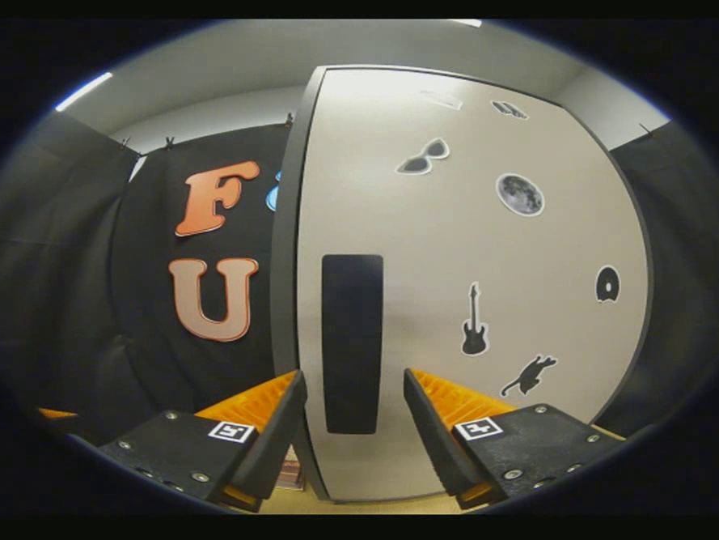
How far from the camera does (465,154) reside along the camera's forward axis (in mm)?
184

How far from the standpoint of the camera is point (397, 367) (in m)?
0.162

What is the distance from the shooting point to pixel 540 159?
18.5 cm

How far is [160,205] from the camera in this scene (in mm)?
735

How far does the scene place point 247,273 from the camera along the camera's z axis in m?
0.726

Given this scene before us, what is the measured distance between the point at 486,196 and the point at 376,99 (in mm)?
147

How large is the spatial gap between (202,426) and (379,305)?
12.8cm

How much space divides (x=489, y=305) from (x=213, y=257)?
79.5 cm

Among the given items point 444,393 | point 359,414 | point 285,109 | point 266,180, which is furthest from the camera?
point 285,109

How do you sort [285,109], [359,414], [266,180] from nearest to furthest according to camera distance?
[359,414]
[266,180]
[285,109]

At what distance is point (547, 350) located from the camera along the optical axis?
16.3 cm

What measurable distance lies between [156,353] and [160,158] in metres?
0.924

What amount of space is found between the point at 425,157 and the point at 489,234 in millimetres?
85

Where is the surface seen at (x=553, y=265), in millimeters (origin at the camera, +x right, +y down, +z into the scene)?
(161, -5, 169)

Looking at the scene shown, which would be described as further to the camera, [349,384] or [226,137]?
[226,137]

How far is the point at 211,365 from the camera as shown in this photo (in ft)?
2.281

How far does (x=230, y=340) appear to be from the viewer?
2.317ft

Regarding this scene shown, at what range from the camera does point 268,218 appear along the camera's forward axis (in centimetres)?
74.9

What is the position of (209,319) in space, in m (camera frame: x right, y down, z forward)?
(-0.478, 0.177, 0.705)

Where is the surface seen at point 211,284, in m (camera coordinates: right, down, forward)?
(-0.468, 0.051, 0.718)

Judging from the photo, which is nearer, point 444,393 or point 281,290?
point 444,393

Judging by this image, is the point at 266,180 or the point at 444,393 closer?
the point at 444,393

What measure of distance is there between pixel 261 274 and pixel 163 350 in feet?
1.594
